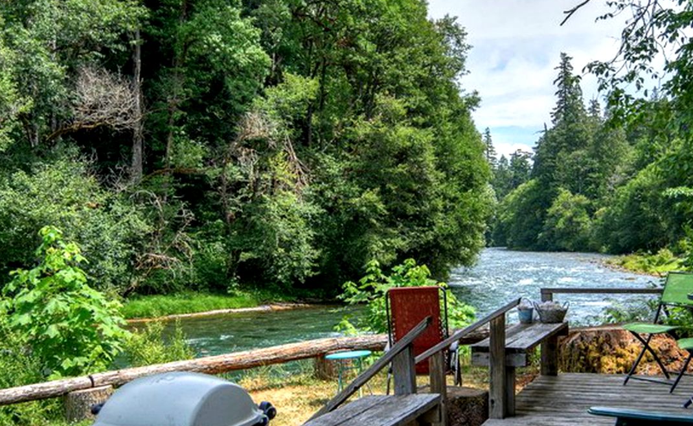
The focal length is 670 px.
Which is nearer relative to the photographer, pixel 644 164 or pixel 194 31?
pixel 194 31

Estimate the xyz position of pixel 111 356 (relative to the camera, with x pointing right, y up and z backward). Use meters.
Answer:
(-2.53, -1.55, -7.30)

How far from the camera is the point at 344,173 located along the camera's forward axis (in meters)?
24.0

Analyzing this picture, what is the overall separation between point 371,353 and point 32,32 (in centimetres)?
1383

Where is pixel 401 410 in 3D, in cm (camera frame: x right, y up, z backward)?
(22, -78, -262)

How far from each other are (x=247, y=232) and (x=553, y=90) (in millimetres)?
49386

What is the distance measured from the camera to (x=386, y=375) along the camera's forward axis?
8.03 m

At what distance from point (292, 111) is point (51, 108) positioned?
294 inches

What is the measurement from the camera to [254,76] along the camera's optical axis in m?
22.1

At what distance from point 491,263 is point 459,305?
26459 millimetres

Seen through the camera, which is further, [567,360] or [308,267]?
[308,267]

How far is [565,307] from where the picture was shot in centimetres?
567

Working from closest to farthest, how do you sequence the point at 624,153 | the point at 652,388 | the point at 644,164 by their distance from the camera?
the point at 652,388, the point at 644,164, the point at 624,153

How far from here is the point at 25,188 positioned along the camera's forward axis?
1664 cm

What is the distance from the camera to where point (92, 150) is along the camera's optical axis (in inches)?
770

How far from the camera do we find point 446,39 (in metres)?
31.5

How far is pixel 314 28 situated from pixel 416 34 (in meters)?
4.30

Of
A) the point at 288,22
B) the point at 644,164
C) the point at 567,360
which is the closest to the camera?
the point at 567,360

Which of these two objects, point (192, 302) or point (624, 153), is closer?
point (192, 302)

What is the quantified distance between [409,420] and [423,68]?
2536 cm

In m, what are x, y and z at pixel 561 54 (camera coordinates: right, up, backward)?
(18.20, 13.38, -55.88)

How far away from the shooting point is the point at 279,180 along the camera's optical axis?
21071 millimetres

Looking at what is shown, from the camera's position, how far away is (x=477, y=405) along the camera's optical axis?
5.29 meters
